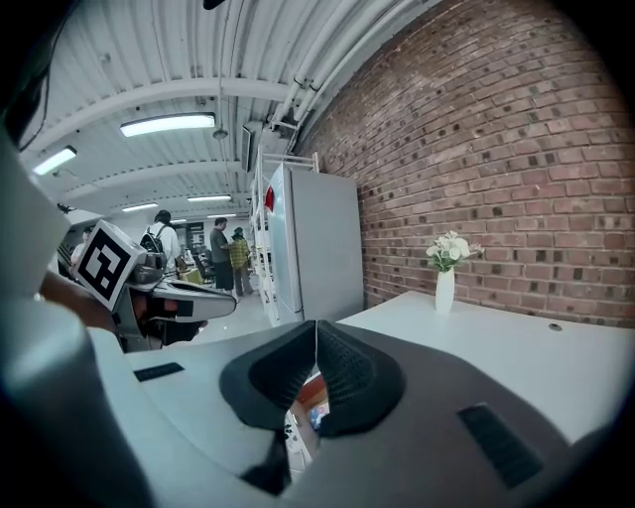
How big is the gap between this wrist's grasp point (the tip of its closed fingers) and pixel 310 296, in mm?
787

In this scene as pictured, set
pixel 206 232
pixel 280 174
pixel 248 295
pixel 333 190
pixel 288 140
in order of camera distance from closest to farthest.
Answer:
pixel 280 174, pixel 333 190, pixel 288 140, pixel 248 295, pixel 206 232

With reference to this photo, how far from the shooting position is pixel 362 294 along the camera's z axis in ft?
3.550

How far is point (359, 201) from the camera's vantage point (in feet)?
3.633

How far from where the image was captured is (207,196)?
347.5 cm

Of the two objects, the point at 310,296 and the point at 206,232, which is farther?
the point at 206,232

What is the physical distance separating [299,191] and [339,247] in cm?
42.3

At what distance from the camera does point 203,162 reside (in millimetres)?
2398

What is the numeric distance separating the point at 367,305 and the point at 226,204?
4.702m

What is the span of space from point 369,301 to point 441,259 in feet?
2.474

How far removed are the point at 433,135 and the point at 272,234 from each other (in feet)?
3.806

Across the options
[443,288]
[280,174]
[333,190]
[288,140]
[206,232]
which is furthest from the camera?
[206,232]

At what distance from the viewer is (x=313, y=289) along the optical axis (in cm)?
87.0

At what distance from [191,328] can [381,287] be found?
105.5 centimetres

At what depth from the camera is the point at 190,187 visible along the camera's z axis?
3.355 metres

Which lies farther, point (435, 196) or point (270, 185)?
point (270, 185)

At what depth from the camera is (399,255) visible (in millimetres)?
854

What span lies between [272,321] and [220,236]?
181.5cm

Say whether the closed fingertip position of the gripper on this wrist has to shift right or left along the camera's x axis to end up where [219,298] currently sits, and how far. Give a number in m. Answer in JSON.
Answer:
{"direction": "left", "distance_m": 0.121}

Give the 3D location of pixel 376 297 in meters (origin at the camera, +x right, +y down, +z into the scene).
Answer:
(0.430, 0.350, 1.047)

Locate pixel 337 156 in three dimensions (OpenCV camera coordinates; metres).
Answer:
(0.181, -0.875, 1.267)

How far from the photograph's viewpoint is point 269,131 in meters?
1.662

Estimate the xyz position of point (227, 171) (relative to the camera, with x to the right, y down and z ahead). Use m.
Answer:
(-1.975, -1.719, 2.774)

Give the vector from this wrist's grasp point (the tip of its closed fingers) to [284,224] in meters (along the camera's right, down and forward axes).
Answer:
(-0.178, -0.190, 0.694)

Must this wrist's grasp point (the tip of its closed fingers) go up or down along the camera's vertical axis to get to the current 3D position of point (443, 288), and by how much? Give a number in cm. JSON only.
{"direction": "down", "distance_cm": 10.0}

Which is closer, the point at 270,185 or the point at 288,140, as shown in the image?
the point at 270,185

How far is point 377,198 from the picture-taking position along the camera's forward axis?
3.125 feet
